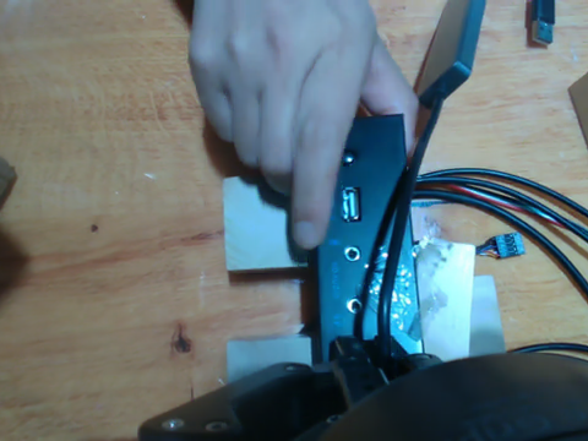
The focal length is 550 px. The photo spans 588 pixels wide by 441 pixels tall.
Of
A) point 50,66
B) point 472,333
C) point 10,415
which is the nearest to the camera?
point 472,333

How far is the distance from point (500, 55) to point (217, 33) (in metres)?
0.190

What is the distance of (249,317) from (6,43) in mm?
231

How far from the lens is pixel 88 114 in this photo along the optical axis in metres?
0.339

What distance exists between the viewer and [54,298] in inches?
12.77

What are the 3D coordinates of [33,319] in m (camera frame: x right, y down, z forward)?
(-0.154, 0.058, 0.323)

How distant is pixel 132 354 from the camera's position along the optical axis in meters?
0.319

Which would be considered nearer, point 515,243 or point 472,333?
point 472,333

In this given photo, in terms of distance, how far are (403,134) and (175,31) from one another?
175 mm

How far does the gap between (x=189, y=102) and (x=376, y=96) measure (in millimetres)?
132

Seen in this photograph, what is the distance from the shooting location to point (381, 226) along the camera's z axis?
0.234 metres

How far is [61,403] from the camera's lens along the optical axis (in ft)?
1.038

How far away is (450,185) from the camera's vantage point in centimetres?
32.6

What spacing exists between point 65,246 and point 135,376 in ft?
0.288

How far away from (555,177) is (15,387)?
33.6 cm

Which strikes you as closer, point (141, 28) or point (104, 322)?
point (104, 322)

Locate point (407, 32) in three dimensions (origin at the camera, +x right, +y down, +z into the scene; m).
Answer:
(0.069, -0.114, 0.341)

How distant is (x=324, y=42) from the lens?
22.1 centimetres

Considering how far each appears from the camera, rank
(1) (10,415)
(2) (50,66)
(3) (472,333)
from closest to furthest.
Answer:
1. (3) (472,333)
2. (1) (10,415)
3. (2) (50,66)

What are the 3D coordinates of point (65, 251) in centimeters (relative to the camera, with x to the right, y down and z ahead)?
(-13.7, 1.9, 32.8)

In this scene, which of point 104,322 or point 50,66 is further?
point 50,66

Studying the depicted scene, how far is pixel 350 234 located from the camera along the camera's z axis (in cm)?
23.2

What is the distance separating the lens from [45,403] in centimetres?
31.6
